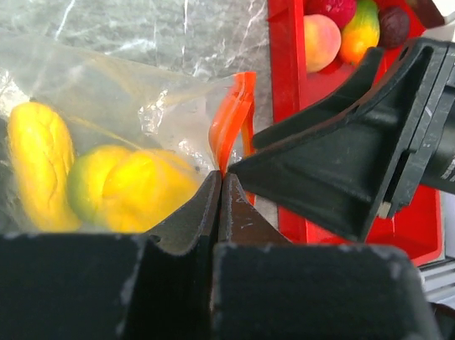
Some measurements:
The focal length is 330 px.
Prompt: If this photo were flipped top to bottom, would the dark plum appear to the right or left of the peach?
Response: right

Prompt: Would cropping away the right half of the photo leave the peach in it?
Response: no

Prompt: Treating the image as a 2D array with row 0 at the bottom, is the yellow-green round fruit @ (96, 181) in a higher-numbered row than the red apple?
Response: no

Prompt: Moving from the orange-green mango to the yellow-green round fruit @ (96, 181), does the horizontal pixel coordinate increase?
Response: no

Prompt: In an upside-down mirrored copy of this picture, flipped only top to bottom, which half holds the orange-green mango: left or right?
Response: right

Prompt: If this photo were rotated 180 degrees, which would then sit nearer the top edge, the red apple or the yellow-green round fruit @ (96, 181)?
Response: the yellow-green round fruit

